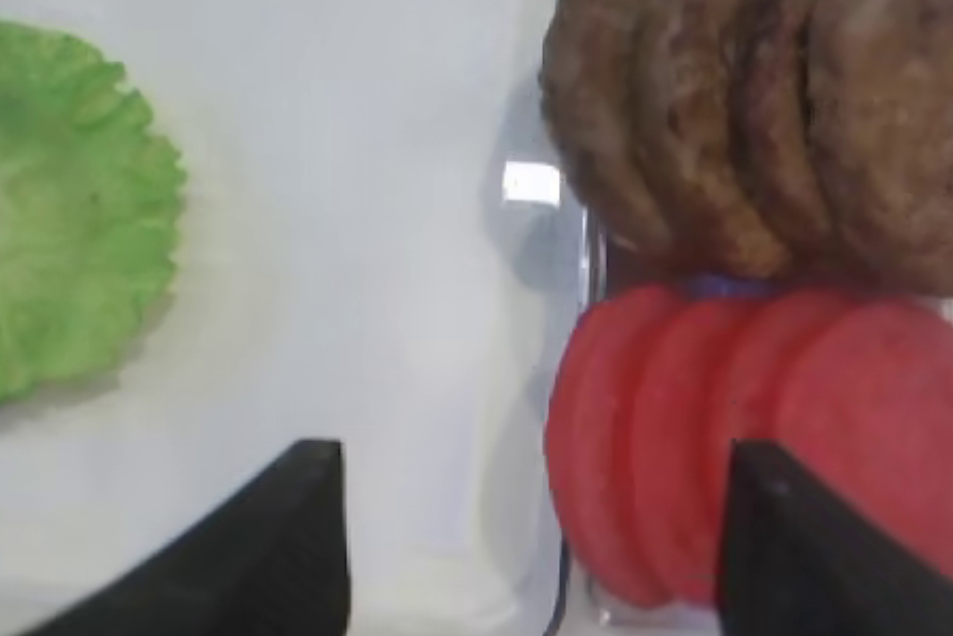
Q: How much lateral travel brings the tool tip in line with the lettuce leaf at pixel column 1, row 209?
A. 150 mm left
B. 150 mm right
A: A
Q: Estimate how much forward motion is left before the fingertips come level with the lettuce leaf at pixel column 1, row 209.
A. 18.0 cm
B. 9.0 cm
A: A
